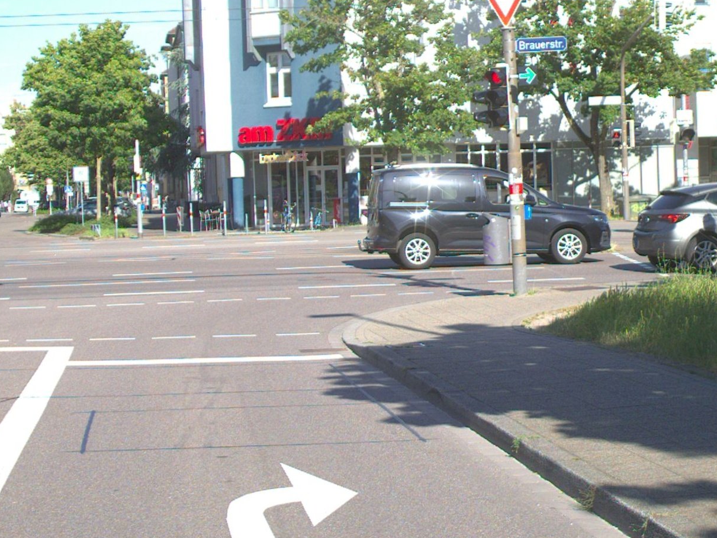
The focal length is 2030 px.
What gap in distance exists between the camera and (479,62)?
6528 cm

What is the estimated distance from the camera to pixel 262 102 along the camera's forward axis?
7755 centimetres

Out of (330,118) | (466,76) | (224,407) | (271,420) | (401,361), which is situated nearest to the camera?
(271,420)

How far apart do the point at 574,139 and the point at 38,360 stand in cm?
5923

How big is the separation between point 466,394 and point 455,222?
70.9ft

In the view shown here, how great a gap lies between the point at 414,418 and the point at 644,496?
190 inches

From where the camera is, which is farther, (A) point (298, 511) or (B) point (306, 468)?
(B) point (306, 468)

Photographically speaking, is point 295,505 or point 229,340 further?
point 229,340

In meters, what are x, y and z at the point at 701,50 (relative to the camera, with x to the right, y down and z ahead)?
(13.31, -8.44, 78.20)

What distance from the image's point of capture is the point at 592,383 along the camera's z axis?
14755 millimetres

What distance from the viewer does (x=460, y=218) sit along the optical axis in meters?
35.9

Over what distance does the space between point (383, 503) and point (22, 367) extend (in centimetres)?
974

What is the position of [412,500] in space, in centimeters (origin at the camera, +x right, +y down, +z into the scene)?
(28, 118, 1039)

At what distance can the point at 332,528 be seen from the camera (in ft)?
31.4

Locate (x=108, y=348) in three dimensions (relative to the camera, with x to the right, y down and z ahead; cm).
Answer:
(-265, 83, 2167)

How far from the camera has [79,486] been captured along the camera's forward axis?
1109 cm

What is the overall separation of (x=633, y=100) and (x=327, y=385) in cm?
4810

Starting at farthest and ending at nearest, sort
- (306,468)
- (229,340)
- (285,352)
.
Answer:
(229,340)
(285,352)
(306,468)

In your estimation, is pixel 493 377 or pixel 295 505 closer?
pixel 295 505

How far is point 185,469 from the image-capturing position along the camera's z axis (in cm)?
1185

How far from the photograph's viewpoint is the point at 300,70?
3008 inches

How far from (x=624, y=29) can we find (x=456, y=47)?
6.86m

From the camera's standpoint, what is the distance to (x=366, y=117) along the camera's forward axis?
69321mm
